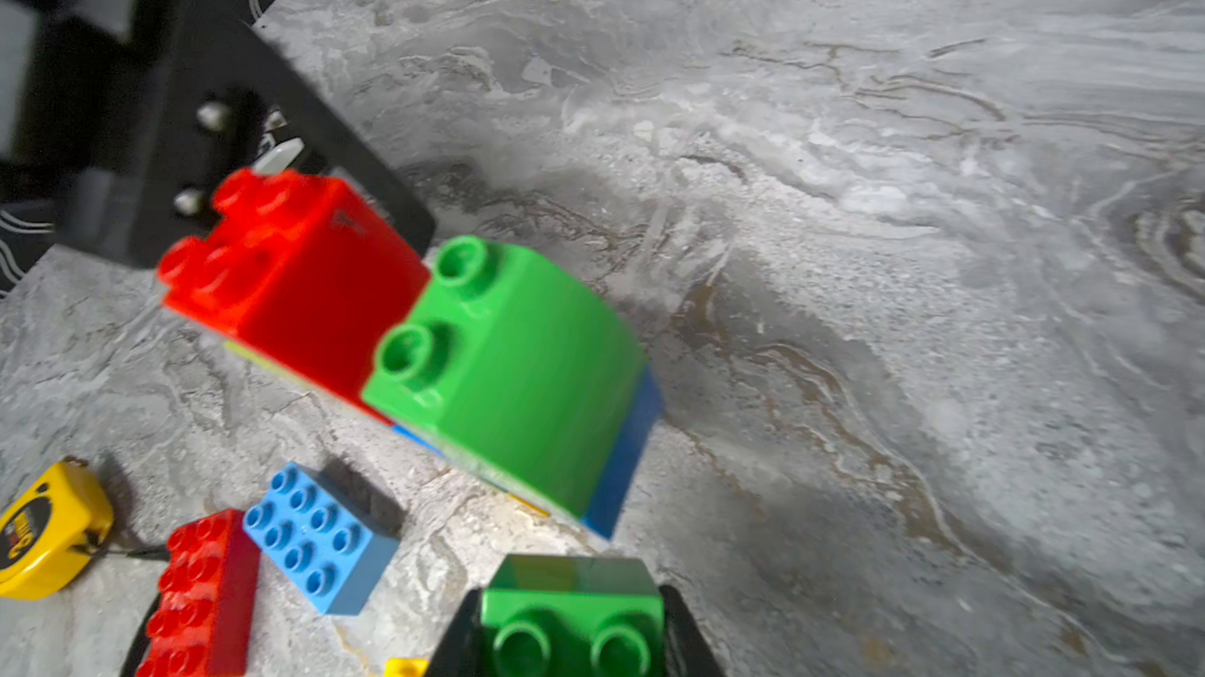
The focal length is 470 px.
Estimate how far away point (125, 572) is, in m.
0.244
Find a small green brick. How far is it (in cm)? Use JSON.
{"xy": [571, 615], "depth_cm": 8.2}
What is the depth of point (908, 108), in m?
0.219
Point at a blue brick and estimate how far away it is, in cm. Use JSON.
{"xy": [323, 539], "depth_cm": 19.2}
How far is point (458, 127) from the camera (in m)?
0.329
